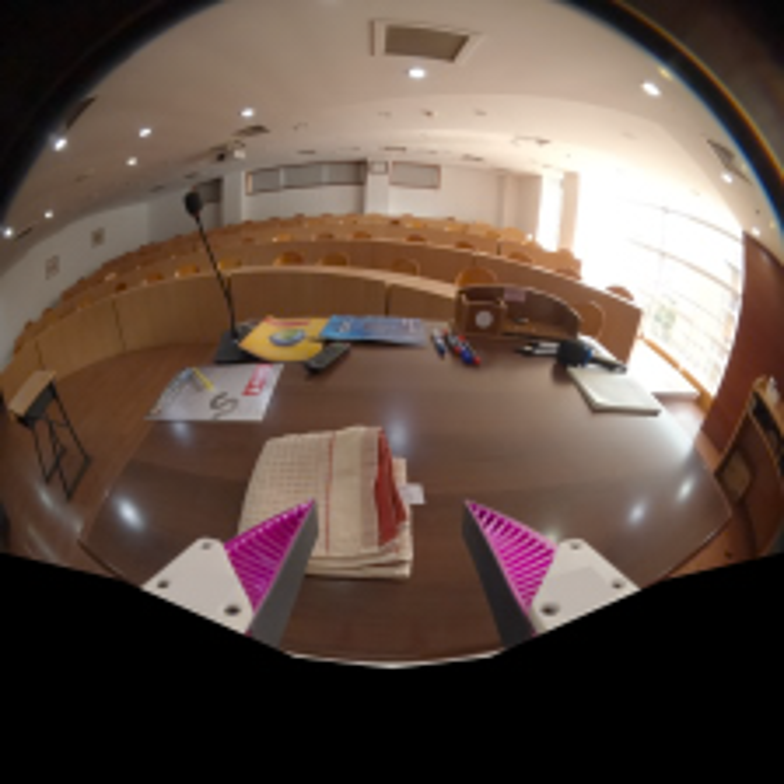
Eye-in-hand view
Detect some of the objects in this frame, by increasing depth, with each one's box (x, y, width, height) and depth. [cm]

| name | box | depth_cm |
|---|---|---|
| white notebook | [567, 364, 95, 52] | 62.4 |
| black microphone | [186, 192, 70, 172] | 67.1 |
| black microphone | [556, 340, 70, 31] | 72.8 |
| yellow magazine | [238, 318, 91, 42] | 77.2 |
| blue magazine | [322, 315, 105, 28] | 83.5 |
| wooden desk organizer | [455, 284, 126, 56] | 90.0 |
| wooden chair | [570, 301, 36, 39] | 196.8 |
| wooden chair | [455, 266, 42, 21] | 269.5 |
| wooden chair | [392, 259, 28, 17] | 272.4 |

